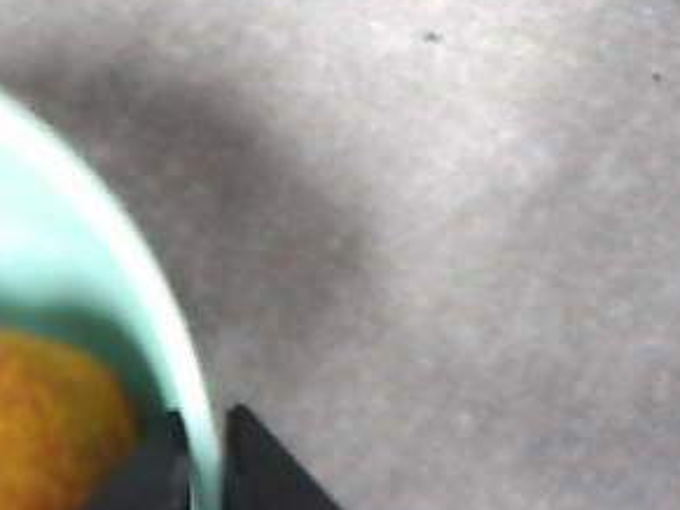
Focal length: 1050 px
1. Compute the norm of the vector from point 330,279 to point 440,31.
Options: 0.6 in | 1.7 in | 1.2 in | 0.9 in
1.7 in
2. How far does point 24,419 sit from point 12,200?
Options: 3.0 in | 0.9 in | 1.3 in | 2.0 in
1.3 in
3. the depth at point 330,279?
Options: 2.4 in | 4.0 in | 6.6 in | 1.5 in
6.6 in
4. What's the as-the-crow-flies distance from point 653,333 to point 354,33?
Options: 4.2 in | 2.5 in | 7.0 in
2.5 in
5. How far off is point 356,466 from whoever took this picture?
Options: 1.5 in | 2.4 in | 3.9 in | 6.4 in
6.4 in
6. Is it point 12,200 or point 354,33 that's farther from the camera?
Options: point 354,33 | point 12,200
point 354,33
